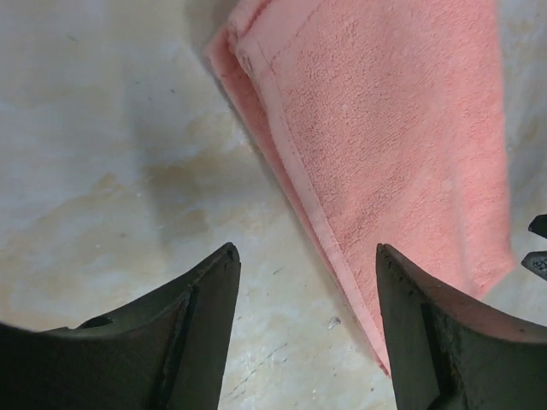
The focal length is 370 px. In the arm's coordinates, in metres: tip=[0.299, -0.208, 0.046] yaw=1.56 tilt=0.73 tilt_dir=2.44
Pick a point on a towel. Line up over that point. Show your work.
Towel: at (362, 79)
Going straight down, the gripper lands at: (271, 224)
Error right in the image ≈ 0.041 m
Error up in the image ≈ 0.066 m
Image right, in the arm's axes = (cos(yaw), sin(yaw)) = (cos(1.56), sin(1.56)) = (0.011, 1.000)
Image up, in the arm's axes = (-sin(yaw), cos(yaw)) = (-1.000, 0.011)
Move = error right × image right + error up × image up = 0.041 × (0.011, 1.000) + 0.066 × (-1.000, 0.011) = (-0.066, 0.042) m
Target = tip + move = (0.299, -0.208) + (-0.066, 0.042) = (0.233, -0.166) m
Distance to move = √((-0.066)² + 0.042²) = 0.078 m
Already lined up (within 0.02 m)? 0.078 ≥ 0.02, so no
